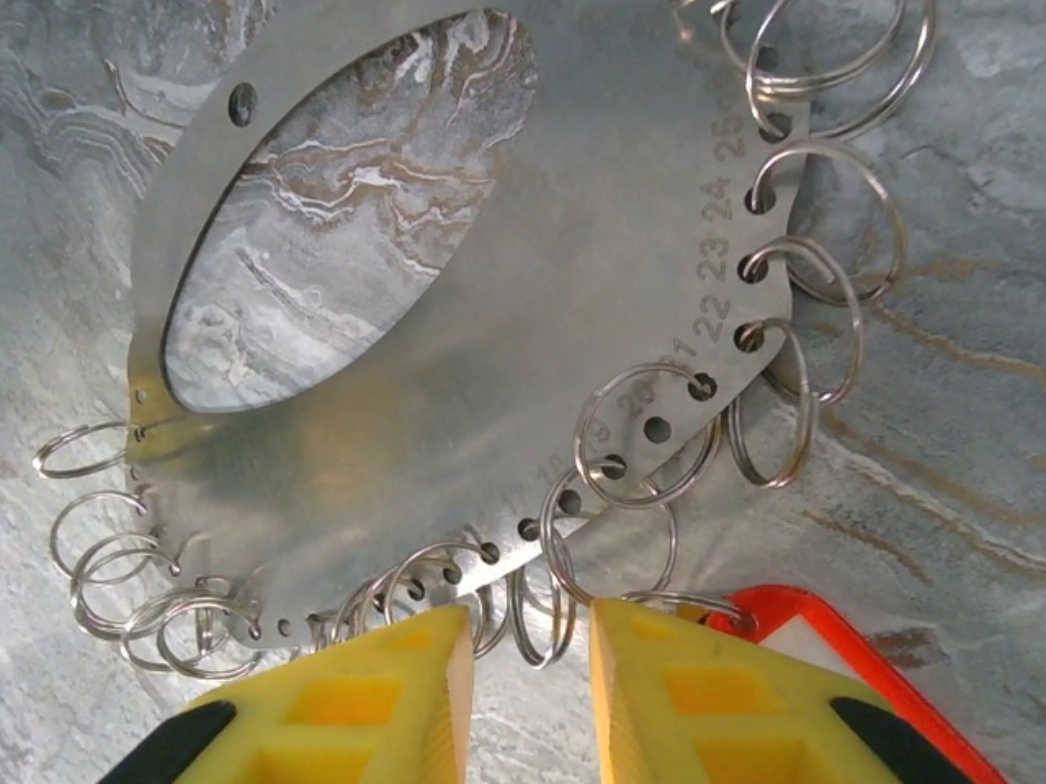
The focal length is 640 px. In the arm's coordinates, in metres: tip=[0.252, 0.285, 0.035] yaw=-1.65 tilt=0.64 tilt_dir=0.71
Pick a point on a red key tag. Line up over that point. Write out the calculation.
Red key tag: pixel (796, 624)
Spot straight below the gripper: (581, 597)
Offset right in the picture: about 0.034 m
Offset up in the picture: about 0.002 m
Picture right, in the arm's axes = (cos(yaw), sin(yaw)) = (cos(-1.65), sin(-1.65)) = (-0.079, -0.997)
Picture up, in the arm's axes = (-sin(yaw), cos(yaw)) = (0.997, -0.079)
Move = offset right * picture right + offset up * picture up = 0.034 * (-0.079, -0.997) + 0.002 * (0.997, -0.079) = (-0.001, -0.034) m
Goal = tip + move = (0.252, 0.285) + (-0.001, -0.034) = (0.251, 0.251) m
Distance to move = sqrt((-0.001)^2 + (-0.034)^2) = 0.034 m
Lined up before the move (within 0.02 m)? 0.034 >= 0.02, so no
